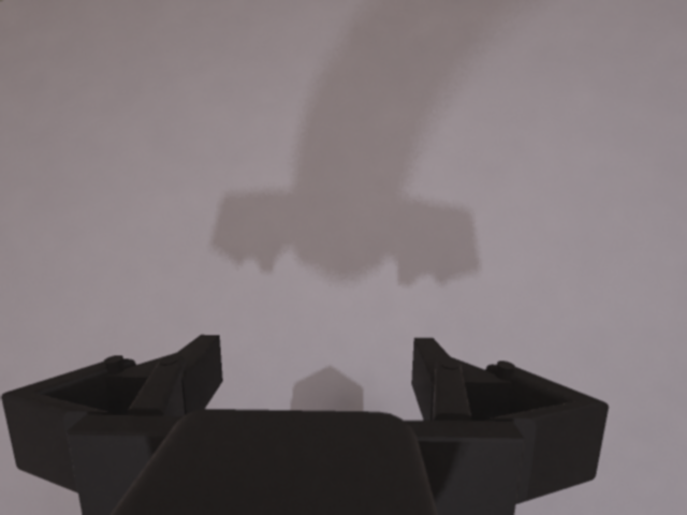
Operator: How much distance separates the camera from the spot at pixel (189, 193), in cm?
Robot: The distance between the camera and the spot at pixel (189, 193) comes out to 24.0 centimeters.
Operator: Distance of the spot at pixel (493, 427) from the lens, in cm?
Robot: The distance from the camera to the spot at pixel (493, 427) is 7.0 centimeters.
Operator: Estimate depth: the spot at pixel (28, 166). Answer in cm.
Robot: The range from the camera to the spot at pixel (28, 166) is 27.5 centimeters.
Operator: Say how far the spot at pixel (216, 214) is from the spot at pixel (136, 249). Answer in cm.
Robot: A straight line from the spot at pixel (216, 214) to the spot at pixel (136, 249) would be 5.3 centimeters long.
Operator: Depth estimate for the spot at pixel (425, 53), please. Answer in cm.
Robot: From where the picture was taken, the spot at pixel (425, 53) is about 31.0 centimeters away.
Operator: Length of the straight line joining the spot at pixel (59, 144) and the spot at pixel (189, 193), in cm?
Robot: In the real scene, the spot at pixel (59, 144) and the spot at pixel (189, 193) are separated by 14.8 centimeters, point to point.
